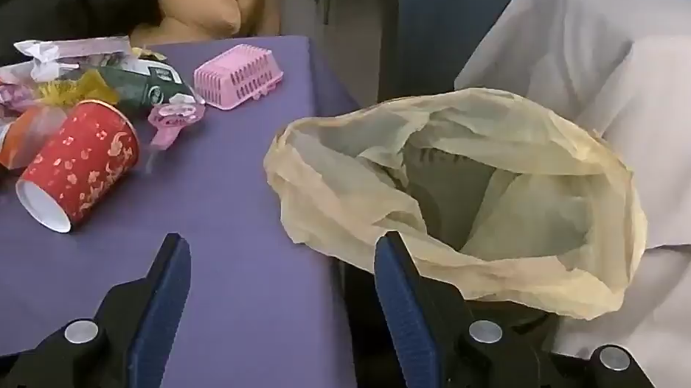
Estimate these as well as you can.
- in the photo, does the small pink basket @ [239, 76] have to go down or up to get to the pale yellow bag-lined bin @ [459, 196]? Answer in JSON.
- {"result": "down"}
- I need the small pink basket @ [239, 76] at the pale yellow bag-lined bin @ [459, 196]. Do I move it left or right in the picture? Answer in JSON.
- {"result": "right"}
